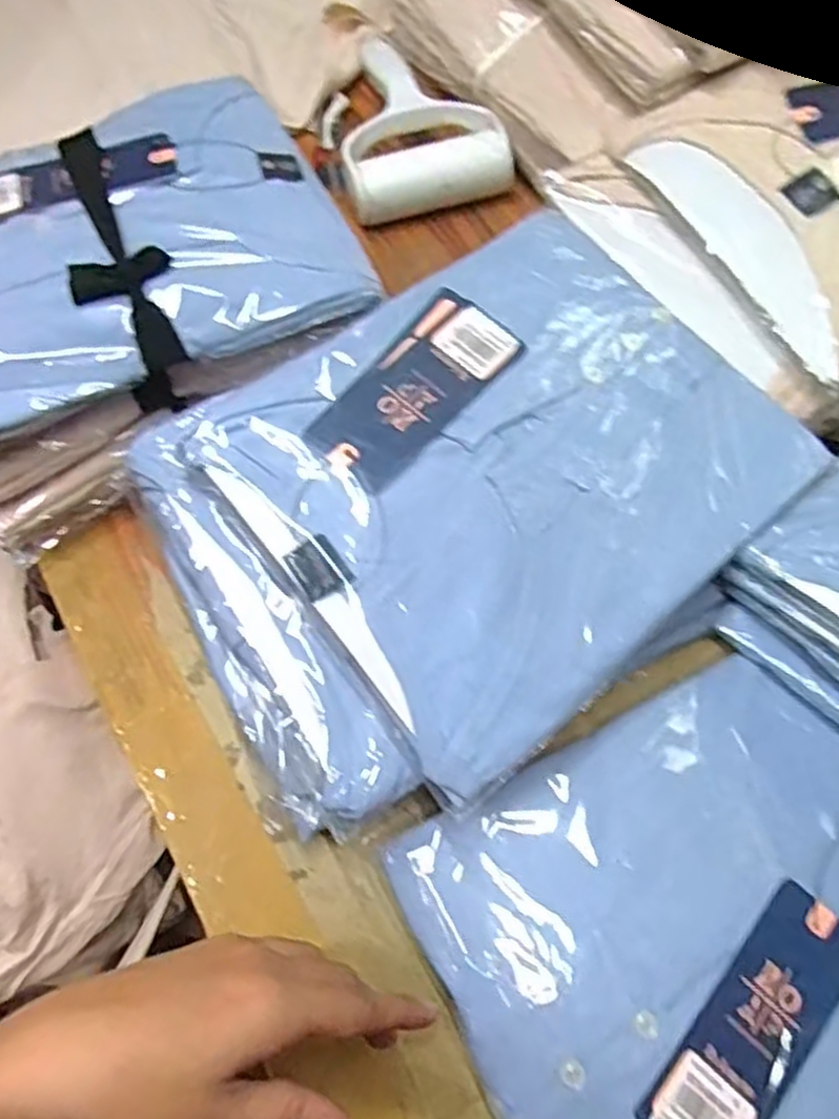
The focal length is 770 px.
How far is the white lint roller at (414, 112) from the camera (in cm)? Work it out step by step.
Endpoints: (374, 35), (374, 227)
Physical size ≈ 14.2 cm
Size in the image = 227 − 35 = 192 px
Distance from the camera = focal length × physical size ÷ size in the image = 770 × 14.2 ÷ 192 = 56.9 cm
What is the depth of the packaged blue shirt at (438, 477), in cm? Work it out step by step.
Endpoints: (259, 712), (746, 381)
Physical size ≈ 28.5 cm
Size in the image = √((746 − 259)² + (712 − 381)²) = 589 px
Distance from the camera = focal length × physical size ÷ size in the image = 770 × 28.5 ÷ 589 = 37.3 cm
